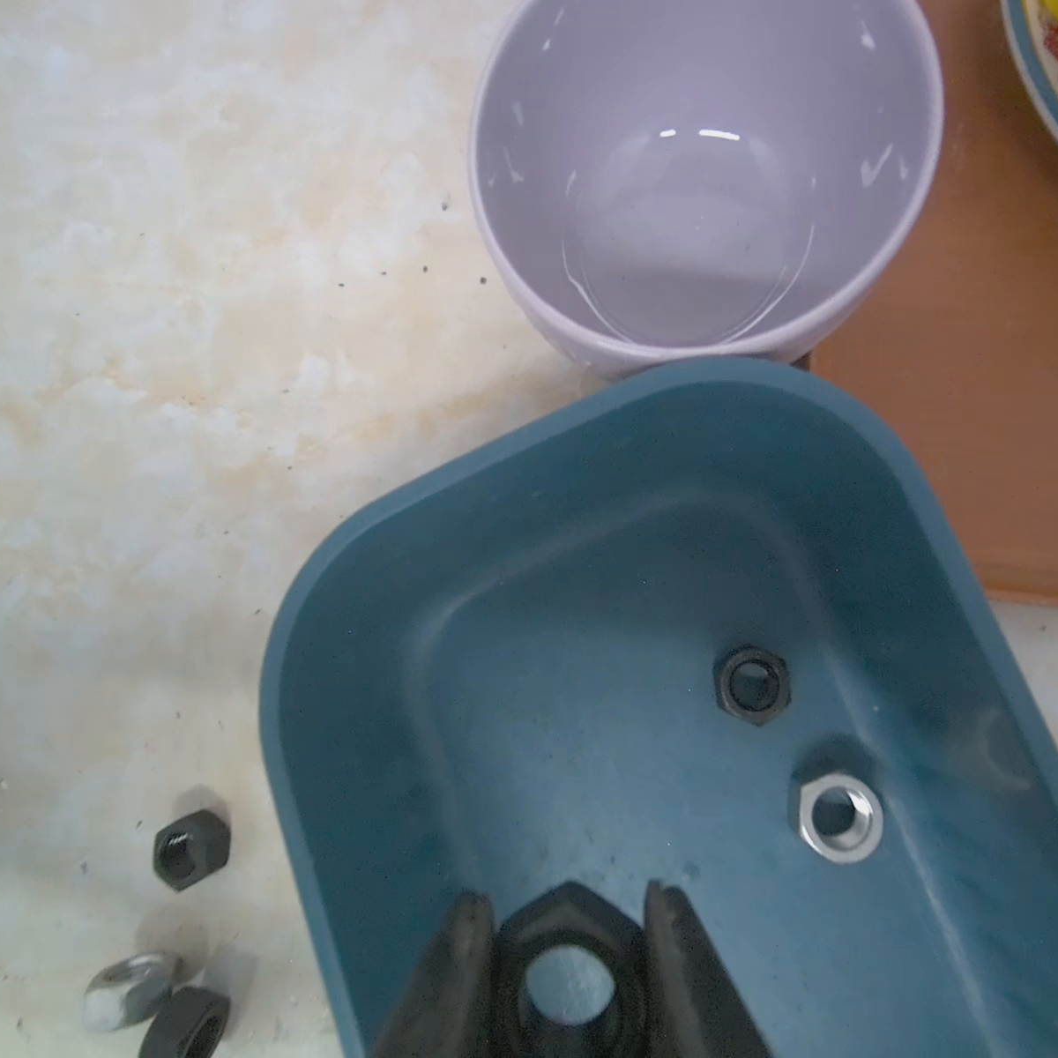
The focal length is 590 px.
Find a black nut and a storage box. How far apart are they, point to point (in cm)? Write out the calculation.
Black nut: pixel (531, 926), depth: about 8.6 cm
Storage box: pixel (560, 752), depth: about 19.4 cm
Offset in the image plane: about 0.9 cm
Depth offset = 19.4 - 8.6 = 10.8 cm
Total distance = sqrt(offset in the image plane^2 + depth offset^2) = sqrt(0.9^2 + 10.8^2) = 10.8 cm
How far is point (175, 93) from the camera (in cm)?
24.7
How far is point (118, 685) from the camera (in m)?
0.22
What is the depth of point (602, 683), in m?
0.19
